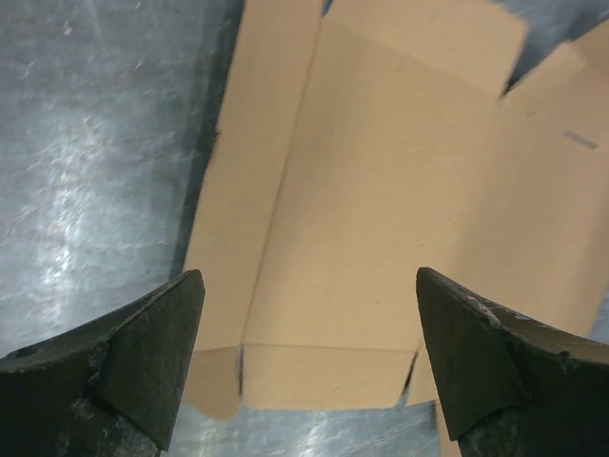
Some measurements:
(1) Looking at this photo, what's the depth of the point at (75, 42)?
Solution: Roughly 20.6cm.
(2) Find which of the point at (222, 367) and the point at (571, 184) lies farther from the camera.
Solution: The point at (571, 184).
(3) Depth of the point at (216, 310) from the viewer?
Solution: Roughly 28.2cm.
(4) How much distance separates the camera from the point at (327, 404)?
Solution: Roughly 35.4cm.
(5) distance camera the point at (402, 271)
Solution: Roughly 35.0cm.
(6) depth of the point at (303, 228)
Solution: Roughly 29.5cm.
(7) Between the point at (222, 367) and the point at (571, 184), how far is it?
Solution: Roughly 42.8cm.
